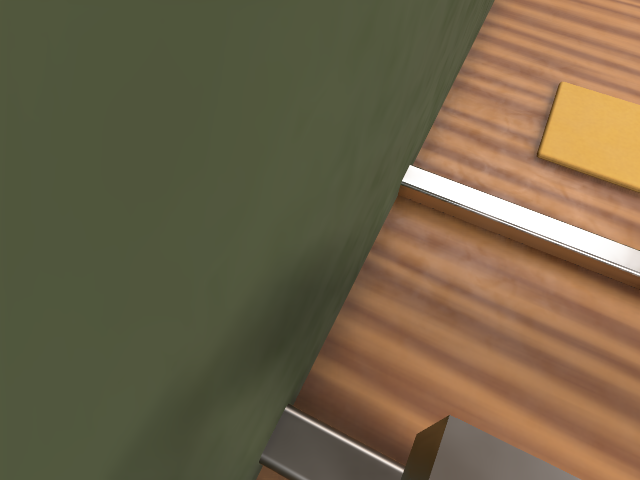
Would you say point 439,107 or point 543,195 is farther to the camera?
point 439,107

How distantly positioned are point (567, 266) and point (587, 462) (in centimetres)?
23.2

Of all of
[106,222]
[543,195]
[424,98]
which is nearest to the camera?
[106,222]

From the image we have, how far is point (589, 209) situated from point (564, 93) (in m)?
0.222

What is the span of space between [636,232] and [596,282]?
0.358 ft

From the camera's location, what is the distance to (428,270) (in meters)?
0.563

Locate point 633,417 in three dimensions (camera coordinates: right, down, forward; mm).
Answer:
(342, 193, 477)

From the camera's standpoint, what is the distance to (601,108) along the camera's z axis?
2.295 feet

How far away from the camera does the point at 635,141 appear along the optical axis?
0.665 m

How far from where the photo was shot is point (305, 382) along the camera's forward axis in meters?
0.491

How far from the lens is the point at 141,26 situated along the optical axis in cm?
7.5

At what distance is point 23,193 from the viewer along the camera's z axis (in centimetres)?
6.7

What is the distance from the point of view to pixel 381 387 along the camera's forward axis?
1.605 ft

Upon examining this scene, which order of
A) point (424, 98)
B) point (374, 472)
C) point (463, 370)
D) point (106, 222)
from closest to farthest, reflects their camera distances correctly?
point (106, 222)
point (374, 472)
point (424, 98)
point (463, 370)

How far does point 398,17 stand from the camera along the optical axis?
231mm

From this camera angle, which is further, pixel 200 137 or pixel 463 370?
pixel 463 370

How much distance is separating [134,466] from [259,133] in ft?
0.386

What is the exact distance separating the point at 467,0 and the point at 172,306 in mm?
484

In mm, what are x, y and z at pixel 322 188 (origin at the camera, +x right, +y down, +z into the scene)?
(1, -27, 227)

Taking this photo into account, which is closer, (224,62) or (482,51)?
(224,62)

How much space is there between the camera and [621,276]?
1.792ft

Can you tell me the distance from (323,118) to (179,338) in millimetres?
104

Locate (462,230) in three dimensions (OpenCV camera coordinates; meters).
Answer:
(0.194, -0.013, 0.595)
